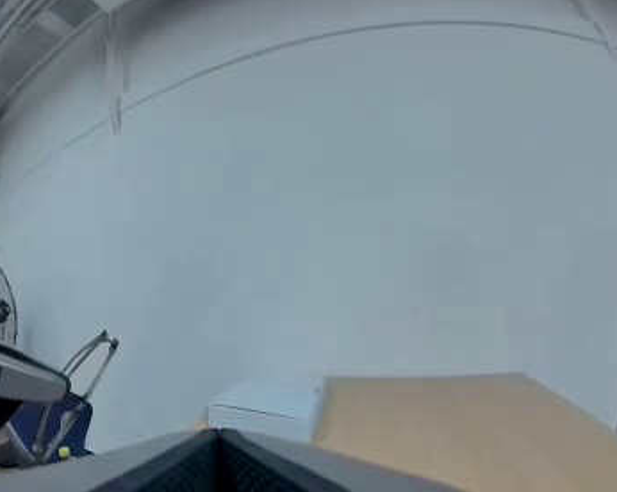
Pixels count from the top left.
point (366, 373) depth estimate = 88.7 cm
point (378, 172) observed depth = 98.9 cm
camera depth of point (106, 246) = 113.9 cm
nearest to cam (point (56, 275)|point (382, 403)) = point (382, 403)
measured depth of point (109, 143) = 122.9 cm
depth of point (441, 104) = 99.3 cm
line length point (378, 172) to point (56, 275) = 182.7 cm
